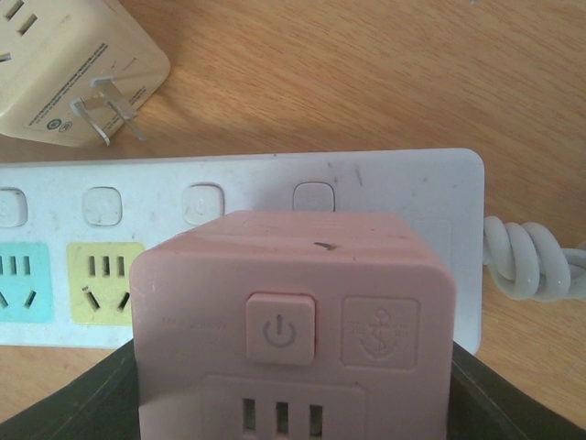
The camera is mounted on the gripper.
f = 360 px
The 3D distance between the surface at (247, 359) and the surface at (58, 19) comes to 12 centimetres.
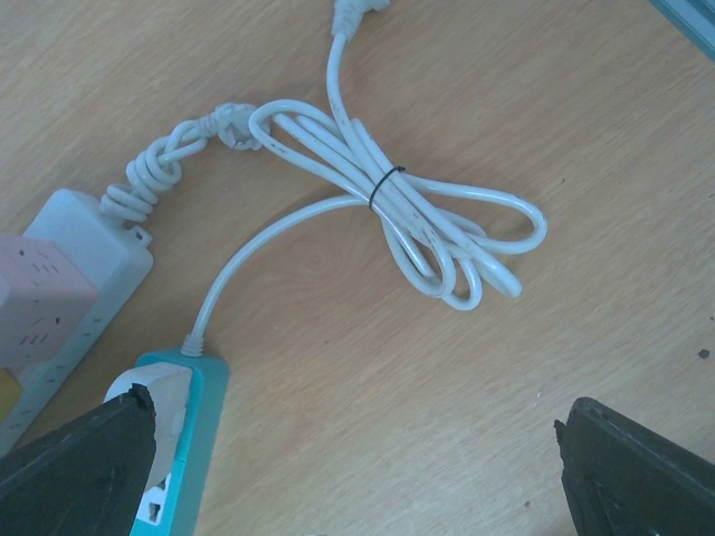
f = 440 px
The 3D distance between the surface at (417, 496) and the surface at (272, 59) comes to 30 centimetres.
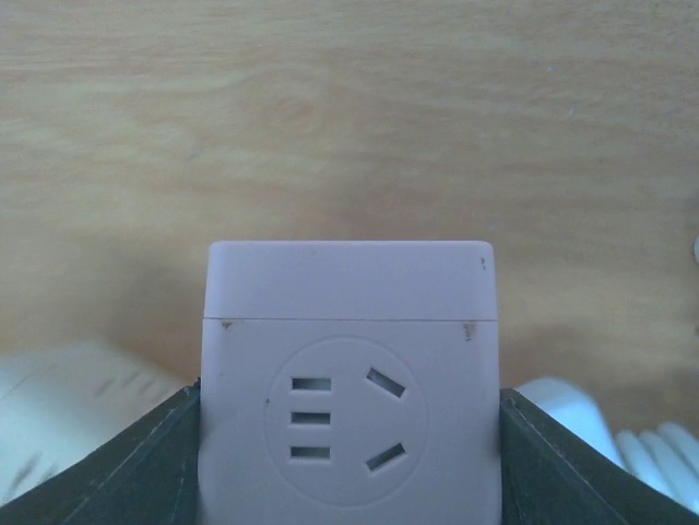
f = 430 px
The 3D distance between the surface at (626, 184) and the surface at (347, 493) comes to 16 centimetres.
